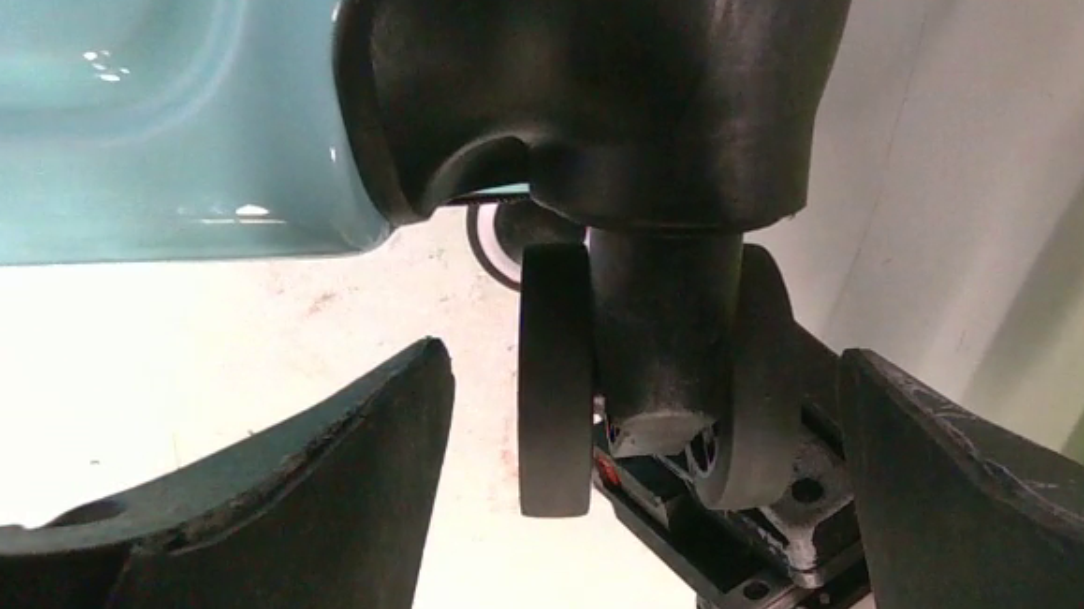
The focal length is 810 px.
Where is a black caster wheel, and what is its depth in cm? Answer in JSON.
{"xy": [558, 381], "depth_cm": 13.9}
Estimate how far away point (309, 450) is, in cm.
9.6
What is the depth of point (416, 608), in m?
0.392
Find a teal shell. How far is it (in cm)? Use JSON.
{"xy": [94, 47], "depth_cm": 9.0}
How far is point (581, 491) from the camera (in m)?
0.149
